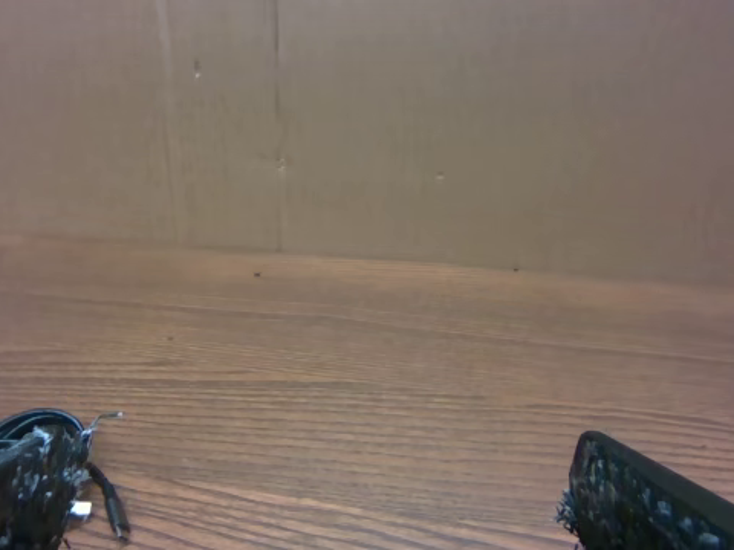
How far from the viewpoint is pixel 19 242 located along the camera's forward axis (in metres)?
0.658

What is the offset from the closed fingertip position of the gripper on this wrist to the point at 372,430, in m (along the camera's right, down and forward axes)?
(0.010, 0.078, 0.268)

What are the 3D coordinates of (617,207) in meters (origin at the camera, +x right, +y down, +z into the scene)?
(0.287, -0.079, 0.591)

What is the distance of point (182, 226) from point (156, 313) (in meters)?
0.190

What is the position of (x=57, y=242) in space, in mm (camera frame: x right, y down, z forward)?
(-434, -46, 662)

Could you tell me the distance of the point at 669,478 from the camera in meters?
0.075

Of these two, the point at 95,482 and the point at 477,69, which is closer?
the point at 95,482

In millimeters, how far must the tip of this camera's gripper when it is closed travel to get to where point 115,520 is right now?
256

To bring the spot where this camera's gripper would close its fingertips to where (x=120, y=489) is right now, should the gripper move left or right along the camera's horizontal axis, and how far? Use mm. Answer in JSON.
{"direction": "left", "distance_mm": 149}

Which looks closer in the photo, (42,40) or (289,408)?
(289,408)

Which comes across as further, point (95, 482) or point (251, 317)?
point (251, 317)

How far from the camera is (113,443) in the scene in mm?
335

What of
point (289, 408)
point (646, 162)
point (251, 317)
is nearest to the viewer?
point (289, 408)

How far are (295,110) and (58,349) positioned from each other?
1.182 feet

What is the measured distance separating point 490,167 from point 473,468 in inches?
14.36

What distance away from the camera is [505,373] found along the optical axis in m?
0.434

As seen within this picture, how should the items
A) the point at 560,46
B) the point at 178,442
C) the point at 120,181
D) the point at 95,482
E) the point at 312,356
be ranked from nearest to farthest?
the point at 95,482, the point at 178,442, the point at 312,356, the point at 560,46, the point at 120,181

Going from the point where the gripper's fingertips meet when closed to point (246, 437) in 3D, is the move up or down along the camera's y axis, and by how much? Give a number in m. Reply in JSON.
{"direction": "down", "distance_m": 0.081}

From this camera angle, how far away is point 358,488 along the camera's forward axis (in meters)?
0.315

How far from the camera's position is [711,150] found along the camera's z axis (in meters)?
0.560

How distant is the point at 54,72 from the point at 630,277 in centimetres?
75.4

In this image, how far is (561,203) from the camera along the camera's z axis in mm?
596

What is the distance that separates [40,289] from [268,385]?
1.073ft

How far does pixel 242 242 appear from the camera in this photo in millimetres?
652

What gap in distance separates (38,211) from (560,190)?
68.9 cm

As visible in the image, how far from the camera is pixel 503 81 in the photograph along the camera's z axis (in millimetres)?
551

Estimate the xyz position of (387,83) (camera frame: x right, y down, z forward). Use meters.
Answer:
(0.022, -0.217, 0.562)
